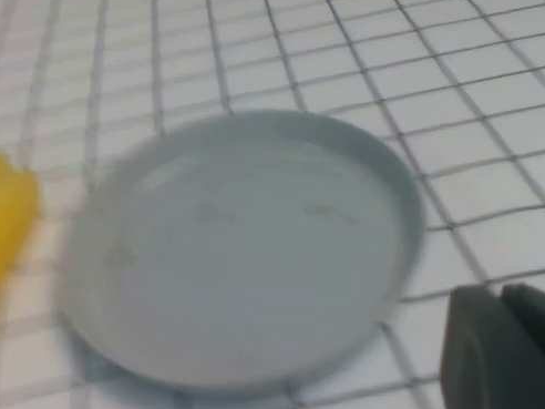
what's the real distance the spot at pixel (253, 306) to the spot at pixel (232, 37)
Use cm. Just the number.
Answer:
29.1
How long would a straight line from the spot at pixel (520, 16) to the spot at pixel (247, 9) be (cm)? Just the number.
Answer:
21.7
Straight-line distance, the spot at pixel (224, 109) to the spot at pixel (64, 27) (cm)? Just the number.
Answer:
24.3
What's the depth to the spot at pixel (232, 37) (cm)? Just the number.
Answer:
54.3
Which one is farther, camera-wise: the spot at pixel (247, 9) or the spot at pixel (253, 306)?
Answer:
spot at pixel (247, 9)
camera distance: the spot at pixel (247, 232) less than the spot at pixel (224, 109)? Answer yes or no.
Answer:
Yes
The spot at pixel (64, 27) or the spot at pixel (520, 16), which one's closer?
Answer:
spot at pixel (520, 16)
